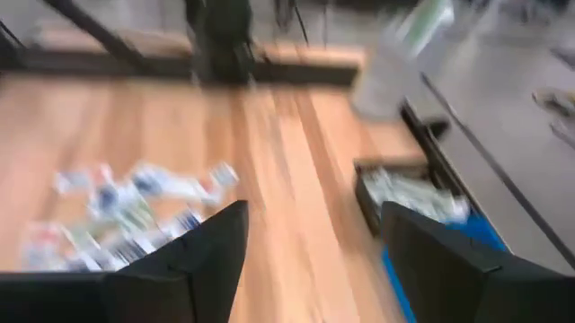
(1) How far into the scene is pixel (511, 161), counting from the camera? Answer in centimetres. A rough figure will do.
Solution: 204 cm
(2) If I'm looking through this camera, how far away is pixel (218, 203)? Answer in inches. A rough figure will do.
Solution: 16 in
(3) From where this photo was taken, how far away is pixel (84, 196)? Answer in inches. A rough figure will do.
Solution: 15 in
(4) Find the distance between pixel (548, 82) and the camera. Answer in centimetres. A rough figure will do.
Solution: 295 cm
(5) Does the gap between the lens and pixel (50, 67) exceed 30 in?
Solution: no
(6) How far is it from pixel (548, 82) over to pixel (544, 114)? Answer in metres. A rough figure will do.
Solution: 0.67 m
